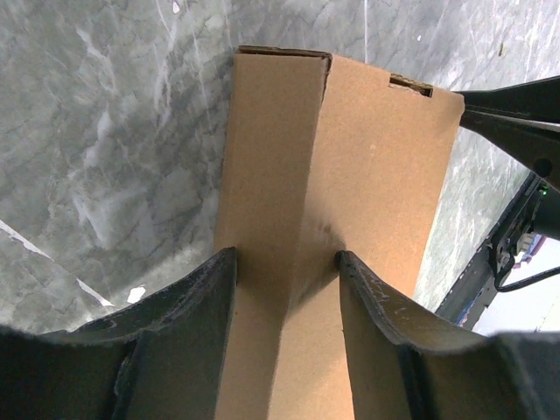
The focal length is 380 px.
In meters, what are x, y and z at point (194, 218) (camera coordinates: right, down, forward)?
(-0.035, 0.003, 0.157)

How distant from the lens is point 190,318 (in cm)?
9.0

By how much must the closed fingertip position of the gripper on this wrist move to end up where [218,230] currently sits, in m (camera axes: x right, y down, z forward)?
(-0.028, -0.010, 0.010)

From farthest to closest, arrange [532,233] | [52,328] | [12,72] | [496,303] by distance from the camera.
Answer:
[496,303] > [532,233] > [52,328] > [12,72]

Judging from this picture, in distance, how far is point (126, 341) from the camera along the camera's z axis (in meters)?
0.062

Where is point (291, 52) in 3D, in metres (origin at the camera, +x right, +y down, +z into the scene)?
(0.004, -0.050, 0.119)

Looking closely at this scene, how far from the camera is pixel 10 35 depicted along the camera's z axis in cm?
10.4

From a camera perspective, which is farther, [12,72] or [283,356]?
[283,356]

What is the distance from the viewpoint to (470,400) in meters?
0.041

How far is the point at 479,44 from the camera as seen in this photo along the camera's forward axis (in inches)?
10.24

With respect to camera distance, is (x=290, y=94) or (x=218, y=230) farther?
(x=218, y=230)

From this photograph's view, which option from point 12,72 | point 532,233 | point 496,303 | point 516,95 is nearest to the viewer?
point 12,72

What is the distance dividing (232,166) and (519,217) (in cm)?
39.7

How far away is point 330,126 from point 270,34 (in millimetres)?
63

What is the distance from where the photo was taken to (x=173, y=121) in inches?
5.47

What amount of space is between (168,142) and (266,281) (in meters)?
0.062

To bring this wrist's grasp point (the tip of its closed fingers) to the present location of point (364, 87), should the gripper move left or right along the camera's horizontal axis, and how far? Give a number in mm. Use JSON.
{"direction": "right", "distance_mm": 24}

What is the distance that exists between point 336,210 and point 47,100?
9.4cm

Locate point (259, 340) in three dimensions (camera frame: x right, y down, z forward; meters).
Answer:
(-0.007, 0.048, 0.140)

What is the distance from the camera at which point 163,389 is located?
7.3 cm

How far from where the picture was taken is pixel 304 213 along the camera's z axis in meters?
0.119

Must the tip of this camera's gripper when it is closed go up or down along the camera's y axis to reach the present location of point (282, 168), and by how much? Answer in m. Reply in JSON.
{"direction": "up", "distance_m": 0.032}

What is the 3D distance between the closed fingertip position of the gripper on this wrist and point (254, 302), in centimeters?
2.2

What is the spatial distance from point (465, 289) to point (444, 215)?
0.423ft

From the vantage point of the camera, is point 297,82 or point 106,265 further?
point 106,265

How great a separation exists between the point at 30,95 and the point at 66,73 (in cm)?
1.2

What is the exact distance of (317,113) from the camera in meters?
0.109
